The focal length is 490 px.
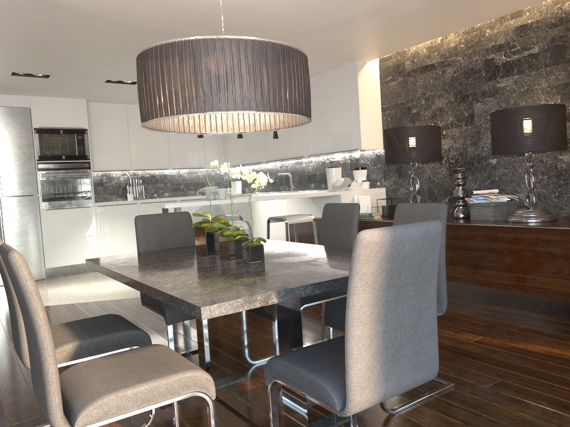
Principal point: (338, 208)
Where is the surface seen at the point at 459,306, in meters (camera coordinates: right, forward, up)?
(1.02, 4.14, -0.82)

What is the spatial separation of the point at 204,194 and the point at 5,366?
560 centimetres

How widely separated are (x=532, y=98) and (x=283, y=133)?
3679 millimetres

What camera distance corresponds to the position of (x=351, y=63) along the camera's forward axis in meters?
5.76

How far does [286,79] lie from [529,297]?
275 centimetres

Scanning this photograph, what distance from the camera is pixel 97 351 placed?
2138 millimetres

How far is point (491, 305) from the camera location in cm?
410

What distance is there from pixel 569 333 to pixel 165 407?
2.57 metres

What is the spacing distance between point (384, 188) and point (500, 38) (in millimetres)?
2163

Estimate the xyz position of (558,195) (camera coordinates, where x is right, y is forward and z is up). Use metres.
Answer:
(1.92, 4.29, 0.11)

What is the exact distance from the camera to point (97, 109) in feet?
24.1

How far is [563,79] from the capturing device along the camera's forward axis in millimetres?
4176

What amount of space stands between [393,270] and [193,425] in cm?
145

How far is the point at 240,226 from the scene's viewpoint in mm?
2454

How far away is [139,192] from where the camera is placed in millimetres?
7847

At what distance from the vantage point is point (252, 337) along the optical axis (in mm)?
2203

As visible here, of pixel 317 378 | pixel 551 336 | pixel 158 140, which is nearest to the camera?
pixel 317 378

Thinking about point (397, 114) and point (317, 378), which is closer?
point (317, 378)

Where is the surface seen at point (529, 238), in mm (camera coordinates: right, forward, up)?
(1464, 3770, -232)

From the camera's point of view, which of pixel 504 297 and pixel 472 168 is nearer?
pixel 504 297

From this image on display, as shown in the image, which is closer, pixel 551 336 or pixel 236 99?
pixel 236 99

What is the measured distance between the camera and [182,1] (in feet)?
11.9

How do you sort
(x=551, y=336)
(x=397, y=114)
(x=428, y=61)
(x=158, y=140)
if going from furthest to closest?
(x=158, y=140) → (x=397, y=114) → (x=428, y=61) → (x=551, y=336)
